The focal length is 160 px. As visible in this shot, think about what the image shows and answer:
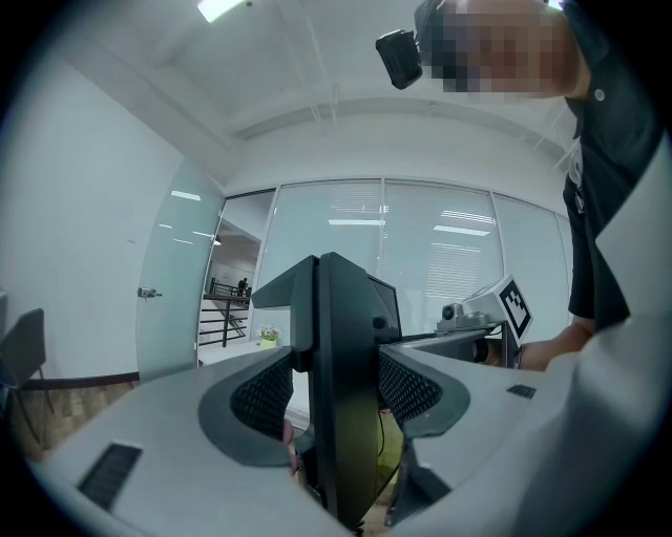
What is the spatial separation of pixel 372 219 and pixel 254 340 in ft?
5.043

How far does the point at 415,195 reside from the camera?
1.272m

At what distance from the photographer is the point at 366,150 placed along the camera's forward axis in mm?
1473

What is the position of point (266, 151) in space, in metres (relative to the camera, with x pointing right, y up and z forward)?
(-0.987, 1.669, 1.825)

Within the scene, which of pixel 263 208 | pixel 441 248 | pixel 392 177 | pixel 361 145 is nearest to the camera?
pixel 441 248

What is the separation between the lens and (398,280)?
116.3 centimetres

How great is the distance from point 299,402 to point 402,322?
0.852 metres

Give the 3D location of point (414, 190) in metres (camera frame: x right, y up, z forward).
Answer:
(0.717, 0.730, 1.284)

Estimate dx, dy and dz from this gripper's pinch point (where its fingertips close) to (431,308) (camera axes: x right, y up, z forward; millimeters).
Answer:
(700, -242, 954)

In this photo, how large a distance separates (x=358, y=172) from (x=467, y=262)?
1.293 m

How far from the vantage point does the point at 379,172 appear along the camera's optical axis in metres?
1.382

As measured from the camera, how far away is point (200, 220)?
1.488 meters

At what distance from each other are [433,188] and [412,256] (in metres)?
0.727

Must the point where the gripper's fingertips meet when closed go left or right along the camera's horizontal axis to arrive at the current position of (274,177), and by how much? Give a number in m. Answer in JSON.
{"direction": "left", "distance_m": 0.735}

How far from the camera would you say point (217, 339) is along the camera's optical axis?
2227 mm

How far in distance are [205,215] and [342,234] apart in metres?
1.696

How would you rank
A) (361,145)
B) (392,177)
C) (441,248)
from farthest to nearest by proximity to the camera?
1. (361,145)
2. (392,177)
3. (441,248)

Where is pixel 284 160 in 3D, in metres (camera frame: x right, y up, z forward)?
(-0.645, 1.347, 1.686)

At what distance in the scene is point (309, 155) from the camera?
1.617 meters

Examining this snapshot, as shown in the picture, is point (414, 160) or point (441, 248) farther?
point (414, 160)

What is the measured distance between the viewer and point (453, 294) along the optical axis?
1049 mm

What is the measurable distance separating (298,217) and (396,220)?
2.957ft

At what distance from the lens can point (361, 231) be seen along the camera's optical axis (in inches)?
51.69

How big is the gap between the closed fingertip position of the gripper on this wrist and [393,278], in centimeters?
115.0

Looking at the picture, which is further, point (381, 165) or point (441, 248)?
point (381, 165)

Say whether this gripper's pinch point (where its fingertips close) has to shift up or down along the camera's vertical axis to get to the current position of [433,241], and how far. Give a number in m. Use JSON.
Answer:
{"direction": "up", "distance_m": 0.279}

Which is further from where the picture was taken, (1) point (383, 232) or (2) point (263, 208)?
(2) point (263, 208)
